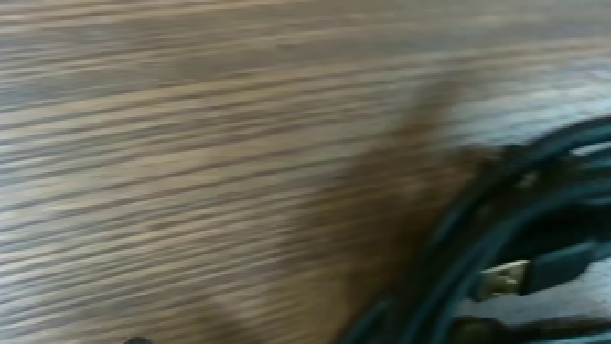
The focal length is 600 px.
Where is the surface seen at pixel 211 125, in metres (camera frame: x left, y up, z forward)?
(0.020, 0.010, 0.128)

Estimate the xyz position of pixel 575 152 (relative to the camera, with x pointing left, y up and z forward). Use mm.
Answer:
(-66, 5, 141)

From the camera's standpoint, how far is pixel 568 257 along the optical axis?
0.128 metres

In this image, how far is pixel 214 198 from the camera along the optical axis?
0.419 ft

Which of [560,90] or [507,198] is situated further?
[560,90]

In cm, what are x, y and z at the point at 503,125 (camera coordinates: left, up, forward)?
(-5.1, 1.2, 15.0)

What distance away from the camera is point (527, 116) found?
15.2 centimetres

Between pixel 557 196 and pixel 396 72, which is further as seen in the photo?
pixel 396 72

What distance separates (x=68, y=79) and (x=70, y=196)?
0.076ft

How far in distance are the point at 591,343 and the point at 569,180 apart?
5.5 cm

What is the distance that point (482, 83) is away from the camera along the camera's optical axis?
14.8 centimetres

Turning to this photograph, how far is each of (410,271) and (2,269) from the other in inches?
3.21

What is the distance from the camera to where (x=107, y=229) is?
121 mm

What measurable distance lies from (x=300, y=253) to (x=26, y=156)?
59 millimetres

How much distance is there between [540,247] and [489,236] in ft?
0.054

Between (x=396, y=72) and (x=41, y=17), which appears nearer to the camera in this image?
(x=41, y=17)

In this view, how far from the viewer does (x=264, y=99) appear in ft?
0.432

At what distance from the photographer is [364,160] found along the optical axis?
0.138 metres

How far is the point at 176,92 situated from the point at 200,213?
26mm

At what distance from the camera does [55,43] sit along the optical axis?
0.392 ft

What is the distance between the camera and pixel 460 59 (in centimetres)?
14.7
